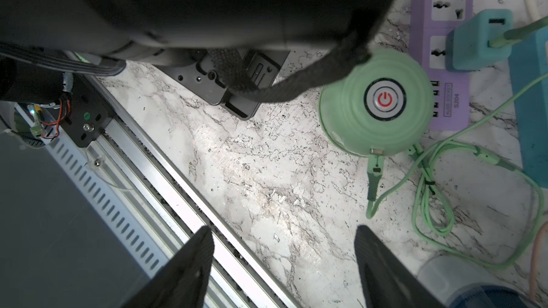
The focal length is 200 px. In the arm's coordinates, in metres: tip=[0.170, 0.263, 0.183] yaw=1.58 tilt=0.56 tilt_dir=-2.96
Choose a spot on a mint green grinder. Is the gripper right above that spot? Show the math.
Mint green grinder: pixel (377, 105)
Spot straight below the gripper: (300, 177)
Offset right in the image ≈ 0.061 m
Offset up in the image ≈ 0.068 m
Image right, in the arm's axes = (cos(yaw), sin(yaw)) = (cos(1.58), sin(1.58)) = (-0.009, 1.000)
Image up, in the arm's axes = (-sin(yaw), cos(yaw)) = (-1.000, -0.009)
Move = offset right · image right + offset up · image up = 0.061 · (-0.009, 1.000) + 0.068 · (-1.000, -0.009) = (-0.069, 0.060) m
Goal = tip + move = (0.170, 0.263) + (-0.069, 0.060) = (0.101, 0.323) m
Length of the move = √((-0.069)² + 0.060²) = 0.091 m
Lined up (within 0.02 m)? 0.091 ≥ 0.02, so no
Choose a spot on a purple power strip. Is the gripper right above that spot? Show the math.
Purple power strip: pixel (442, 51)
Spot straight below the gripper: (300, 177)
Offset right in the image ≈ 0.158 m
Offset up in the image ≈ 0.137 m
Image right, in the arm's axes = (cos(yaw), sin(yaw)) = (cos(1.58), sin(1.58)) = (-0.009, 1.000)
Image up, in the arm's axes = (-sin(yaw), cos(yaw)) = (-1.000, -0.009)
Move = offset right · image right + offset up · image up = 0.158 · (-0.009, 1.000) + 0.137 · (-1.000, -0.009) = (-0.138, 0.157) m
Goal = tip + move = (0.170, 0.263) + (-0.138, 0.157) = (0.032, 0.420) m
Length of the move = √((-0.138)² + 0.157²) = 0.209 m
Lined up (within 0.02 m)? 0.209 ≥ 0.02, so no
